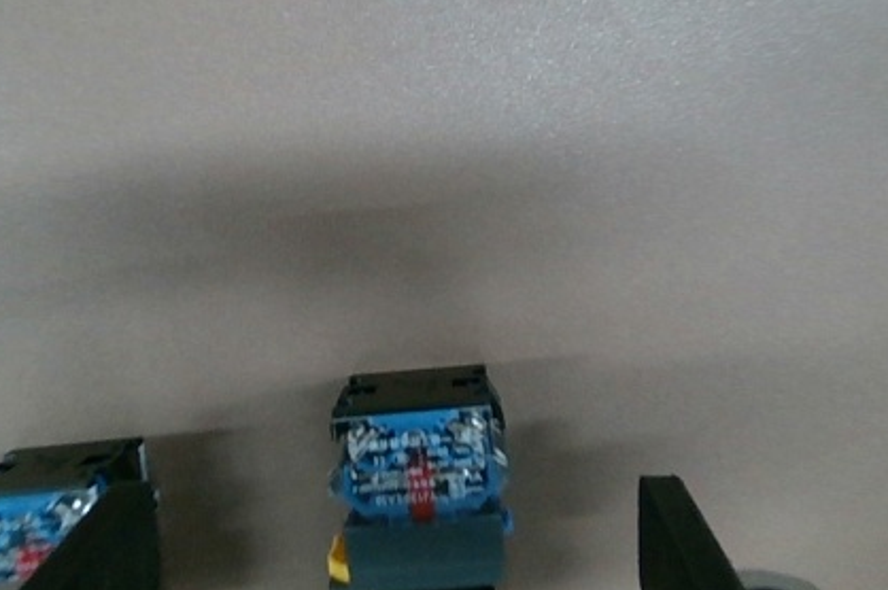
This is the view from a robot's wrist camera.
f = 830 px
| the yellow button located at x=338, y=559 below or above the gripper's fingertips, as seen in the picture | below |
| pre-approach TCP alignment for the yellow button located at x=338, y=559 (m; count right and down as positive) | (-0.014, 0.022) |
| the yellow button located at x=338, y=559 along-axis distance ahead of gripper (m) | 0.013 |
